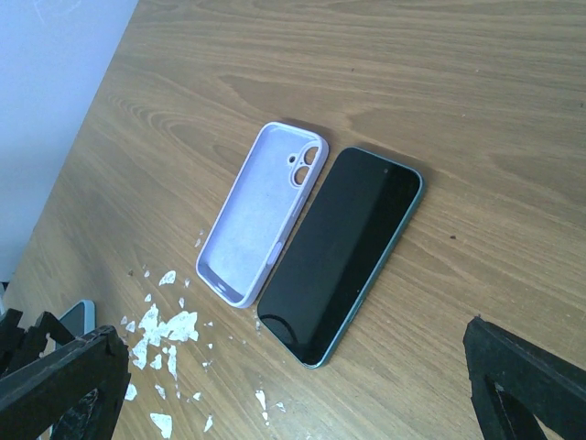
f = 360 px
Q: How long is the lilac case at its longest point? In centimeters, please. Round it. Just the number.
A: 15
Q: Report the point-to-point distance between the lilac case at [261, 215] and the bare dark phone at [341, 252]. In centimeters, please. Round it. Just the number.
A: 9
